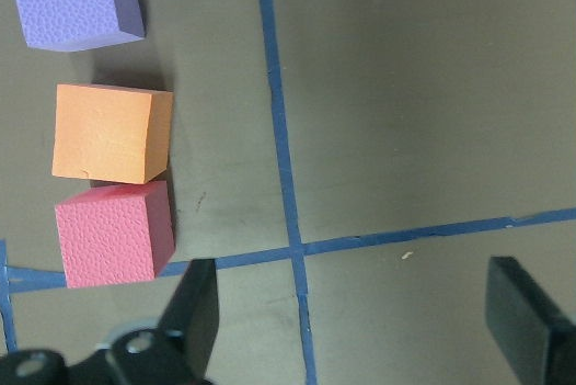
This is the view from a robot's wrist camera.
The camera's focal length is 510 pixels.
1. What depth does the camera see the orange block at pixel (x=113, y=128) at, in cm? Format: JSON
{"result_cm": 33.6}
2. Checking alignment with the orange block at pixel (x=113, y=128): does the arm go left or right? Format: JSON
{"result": "left"}
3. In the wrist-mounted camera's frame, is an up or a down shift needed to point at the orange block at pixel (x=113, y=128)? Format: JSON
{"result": "up"}
